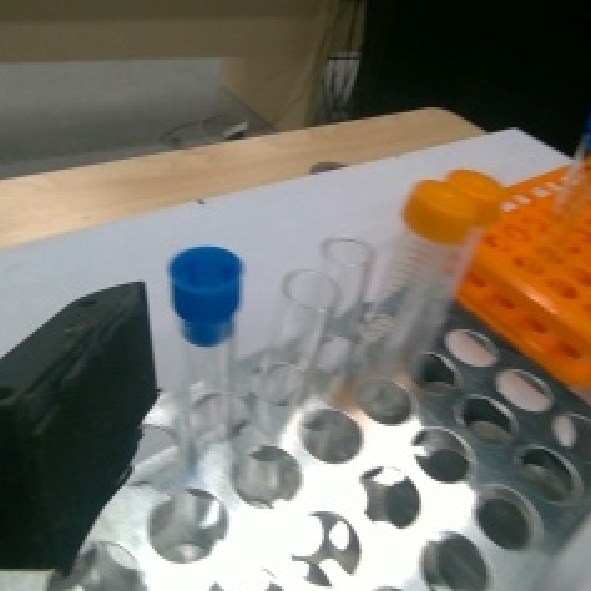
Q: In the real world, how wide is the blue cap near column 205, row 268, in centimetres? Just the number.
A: 1.3
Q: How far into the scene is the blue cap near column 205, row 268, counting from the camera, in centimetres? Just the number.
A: 12.2
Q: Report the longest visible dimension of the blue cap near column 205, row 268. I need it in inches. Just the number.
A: 0.9
